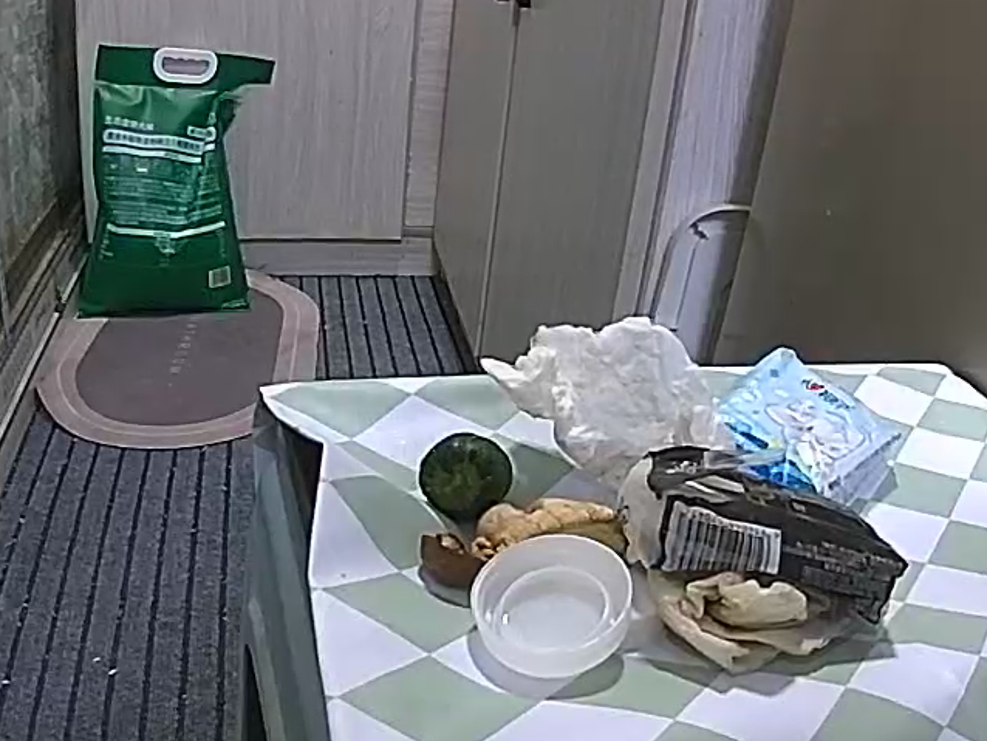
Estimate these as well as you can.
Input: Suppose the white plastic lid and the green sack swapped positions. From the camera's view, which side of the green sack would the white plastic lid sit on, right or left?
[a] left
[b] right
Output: [a] left
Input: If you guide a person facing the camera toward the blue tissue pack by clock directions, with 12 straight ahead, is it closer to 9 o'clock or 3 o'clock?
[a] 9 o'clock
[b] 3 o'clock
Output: [a] 9 o'clock
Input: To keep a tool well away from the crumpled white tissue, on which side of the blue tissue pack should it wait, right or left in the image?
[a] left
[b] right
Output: [b] right
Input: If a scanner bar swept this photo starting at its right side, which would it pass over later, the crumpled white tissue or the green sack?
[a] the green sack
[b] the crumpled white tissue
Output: [a] the green sack
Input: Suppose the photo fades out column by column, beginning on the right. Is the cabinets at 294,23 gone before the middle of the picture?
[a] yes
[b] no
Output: [b] no
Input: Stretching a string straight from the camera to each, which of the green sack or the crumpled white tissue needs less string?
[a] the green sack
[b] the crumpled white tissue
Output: [b] the crumpled white tissue
